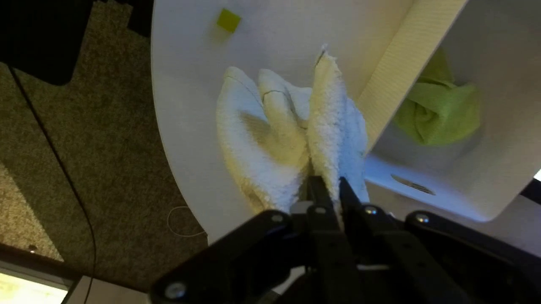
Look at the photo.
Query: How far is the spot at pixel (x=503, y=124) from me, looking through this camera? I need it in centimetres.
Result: 61.9
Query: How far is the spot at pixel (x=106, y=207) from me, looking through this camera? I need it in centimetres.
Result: 158.5
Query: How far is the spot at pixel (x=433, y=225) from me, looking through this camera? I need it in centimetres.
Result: 11.5
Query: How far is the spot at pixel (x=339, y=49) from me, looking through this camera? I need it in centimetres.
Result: 56.7
